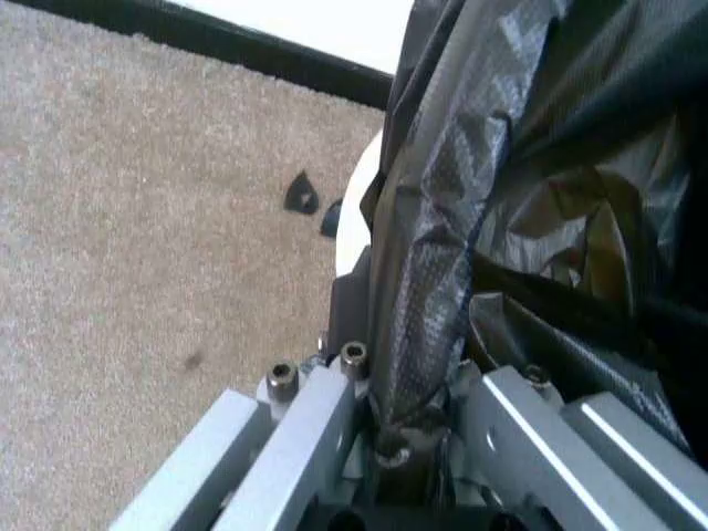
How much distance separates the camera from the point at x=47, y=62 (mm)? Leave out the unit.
413
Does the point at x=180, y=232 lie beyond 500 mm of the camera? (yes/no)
No
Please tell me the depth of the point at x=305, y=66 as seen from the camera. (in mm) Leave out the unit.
505
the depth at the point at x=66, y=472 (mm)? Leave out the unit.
329
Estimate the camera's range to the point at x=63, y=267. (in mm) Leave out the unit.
376
